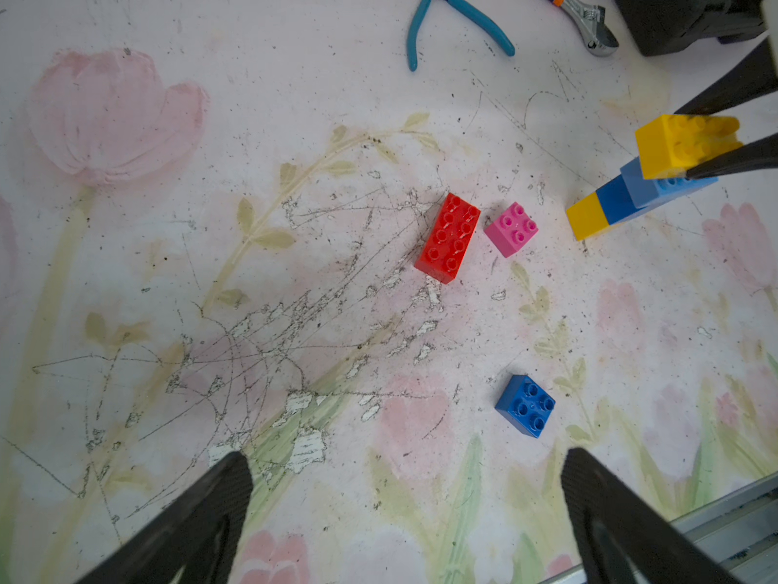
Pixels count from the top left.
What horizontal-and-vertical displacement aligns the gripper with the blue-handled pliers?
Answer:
Right by 0.100 meters and up by 0.149 meters
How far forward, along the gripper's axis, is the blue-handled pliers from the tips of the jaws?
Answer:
About 0.349 meters
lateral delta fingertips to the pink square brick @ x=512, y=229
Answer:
Right by 0.091 meters
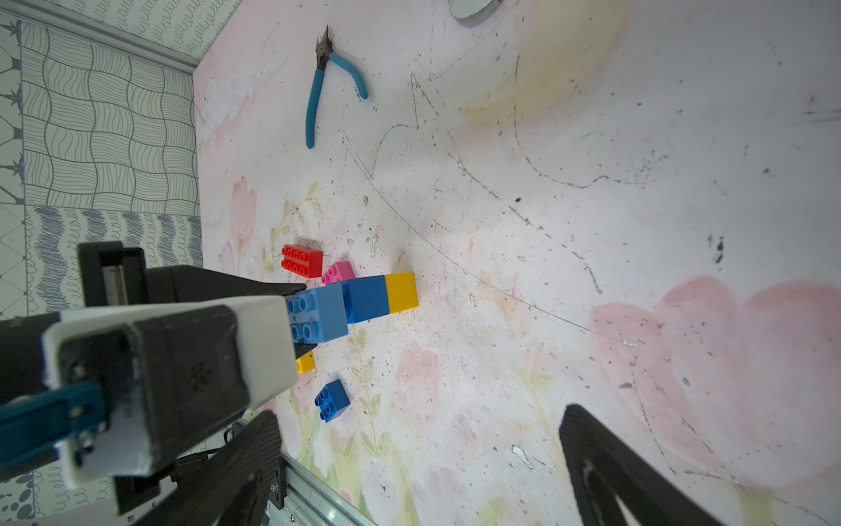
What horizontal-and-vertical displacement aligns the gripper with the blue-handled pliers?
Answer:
Left by 0.110 meters and up by 0.133 meters
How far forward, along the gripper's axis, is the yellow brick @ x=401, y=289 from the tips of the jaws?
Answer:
About 0.161 meters
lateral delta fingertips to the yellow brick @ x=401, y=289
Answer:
Left by 0.015 meters
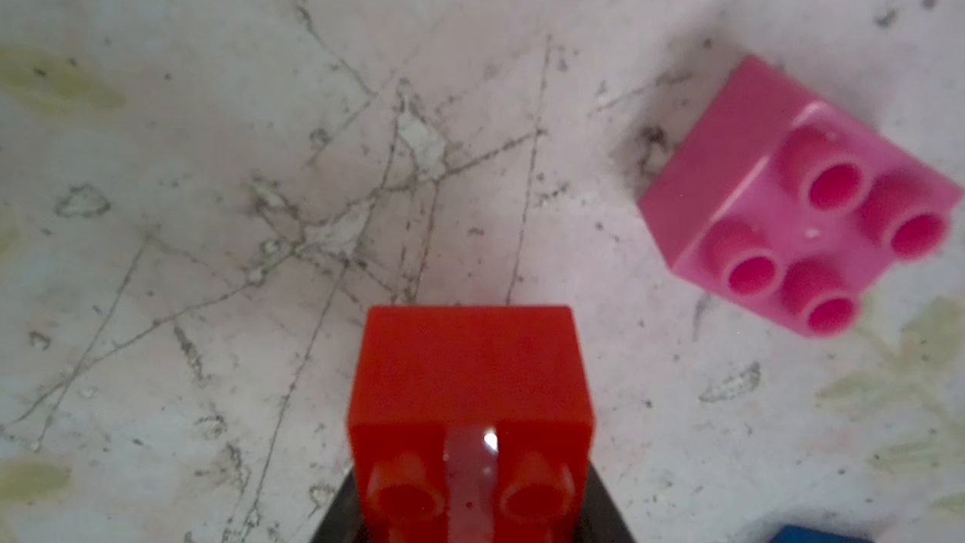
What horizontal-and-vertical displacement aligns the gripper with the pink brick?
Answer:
Right by 0.047 meters and up by 0.053 meters
